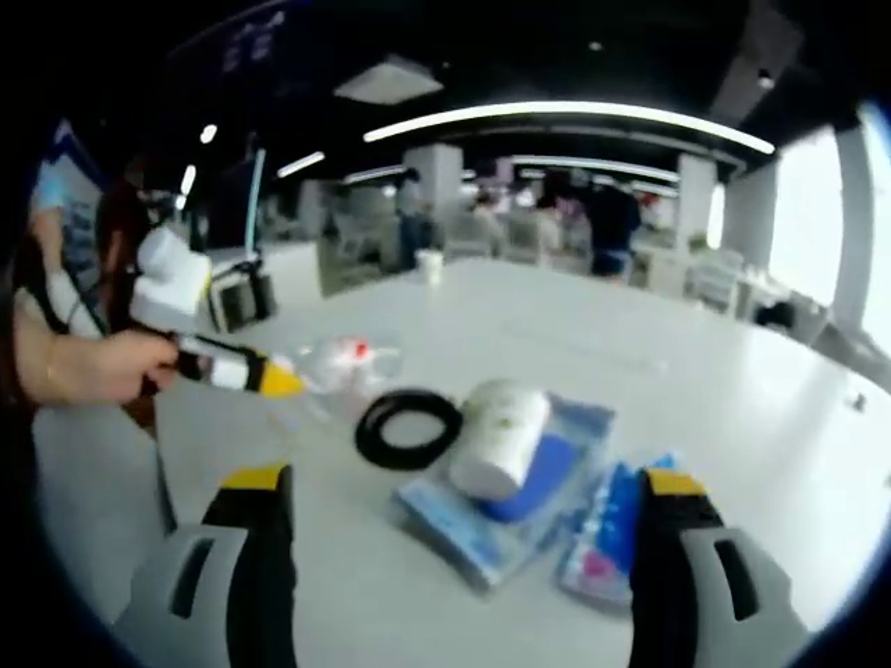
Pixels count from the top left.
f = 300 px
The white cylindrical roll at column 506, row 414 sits 8.4 inches from the camera.
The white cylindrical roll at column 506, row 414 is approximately 2.2 inches in width.
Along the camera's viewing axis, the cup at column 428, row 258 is 30.9 inches out.
